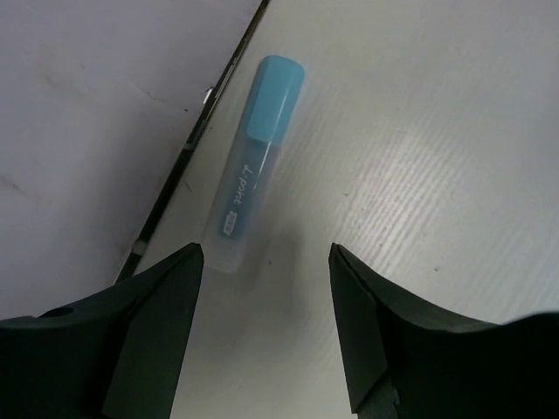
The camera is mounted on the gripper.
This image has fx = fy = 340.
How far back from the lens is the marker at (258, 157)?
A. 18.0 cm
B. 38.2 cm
A. 18.0 cm
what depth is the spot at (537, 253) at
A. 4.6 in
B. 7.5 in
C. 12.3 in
B. 7.5 in
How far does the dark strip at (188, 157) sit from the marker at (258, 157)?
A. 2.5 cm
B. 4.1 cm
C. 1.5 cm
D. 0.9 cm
B. 4.1 cm
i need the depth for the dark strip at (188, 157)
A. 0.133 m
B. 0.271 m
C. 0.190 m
C. 0.190 m
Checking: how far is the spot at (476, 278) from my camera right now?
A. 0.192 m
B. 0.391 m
A. 0.192 m
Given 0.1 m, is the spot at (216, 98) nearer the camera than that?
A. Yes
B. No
B. No
